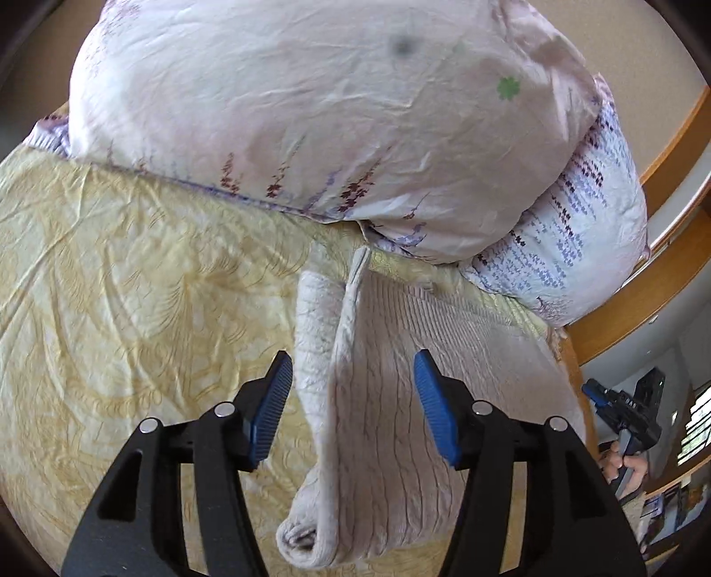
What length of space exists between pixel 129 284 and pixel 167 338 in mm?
46

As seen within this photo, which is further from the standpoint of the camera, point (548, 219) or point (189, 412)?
point (548, 219)

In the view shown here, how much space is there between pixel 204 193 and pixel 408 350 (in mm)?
219

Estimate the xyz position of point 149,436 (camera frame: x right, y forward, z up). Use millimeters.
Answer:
(-60, 54, -43)

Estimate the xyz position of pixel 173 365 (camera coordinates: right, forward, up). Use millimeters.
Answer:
(-100, 123, -42)

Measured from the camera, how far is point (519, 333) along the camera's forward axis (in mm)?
380

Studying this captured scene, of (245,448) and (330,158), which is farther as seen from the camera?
(330,158)

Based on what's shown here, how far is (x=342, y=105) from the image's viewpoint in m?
0.144

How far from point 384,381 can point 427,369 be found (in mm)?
80

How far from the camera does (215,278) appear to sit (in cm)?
16.9

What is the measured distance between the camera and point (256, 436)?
0.219 feet

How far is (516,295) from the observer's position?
16.26 inches

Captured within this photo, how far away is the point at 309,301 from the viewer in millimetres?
193

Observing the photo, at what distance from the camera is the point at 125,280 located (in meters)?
0.128

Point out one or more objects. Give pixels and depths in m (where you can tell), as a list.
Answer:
- sweater (378,422)
- yellow patterned bedspread (133,311): 0.123 m

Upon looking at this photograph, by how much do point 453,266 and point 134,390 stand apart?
389 mm

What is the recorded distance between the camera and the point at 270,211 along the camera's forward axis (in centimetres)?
23.2

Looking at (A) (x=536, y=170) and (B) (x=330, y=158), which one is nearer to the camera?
(B) (x=330, y=158)
